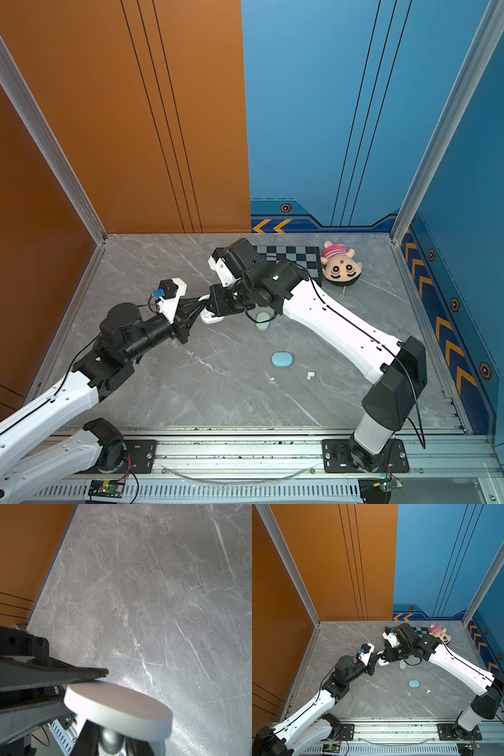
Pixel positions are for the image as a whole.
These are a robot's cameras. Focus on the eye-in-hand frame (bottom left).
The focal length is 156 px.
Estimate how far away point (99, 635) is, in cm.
40.9
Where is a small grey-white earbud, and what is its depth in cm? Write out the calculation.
Pixel: (109, 741)
Opposite edges: (100, 738), (122, 747)
Span in pixels = √((122 − 100)² + (747 − 738)²) = 24 px
Real span ≈ 1.1 cm
Distance = focal length × real span ÷ span in pixels = 156 × 1.1 ÷ 24 = 7.2 cm
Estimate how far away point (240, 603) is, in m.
0.267
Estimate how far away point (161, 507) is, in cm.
35.9
